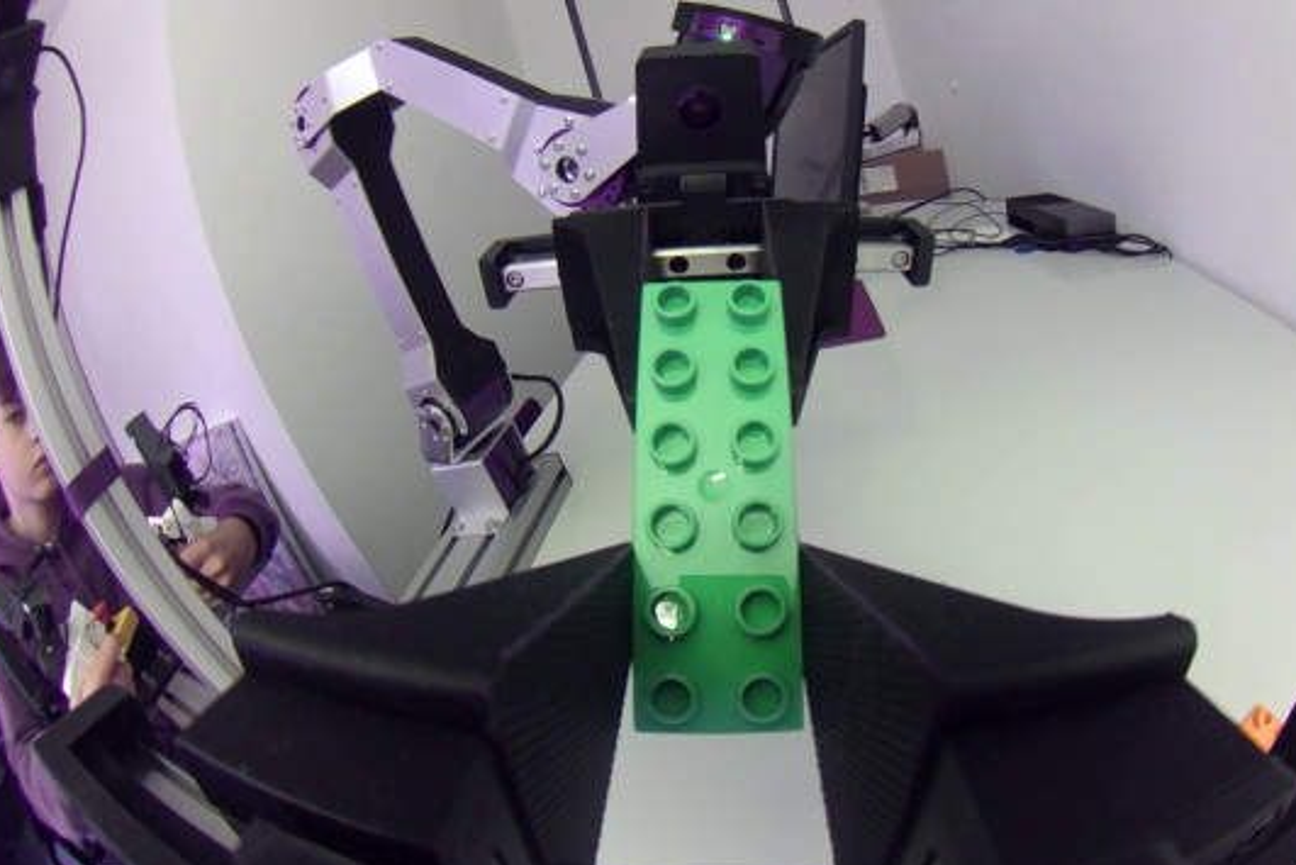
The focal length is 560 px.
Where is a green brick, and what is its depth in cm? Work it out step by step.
Pixel: (714, 527)
Edge pixels: (634, 506), (792, 506)
Size in pixels = 792 - 634 = 158 px
Physical size ≈ 3.2 cm
Depth = focal length * physical size / size in pixels = 560 * 3.2 / 158 = 11.3 cm
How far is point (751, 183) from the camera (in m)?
0.205
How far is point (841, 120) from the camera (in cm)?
80.1
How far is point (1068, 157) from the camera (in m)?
0.948
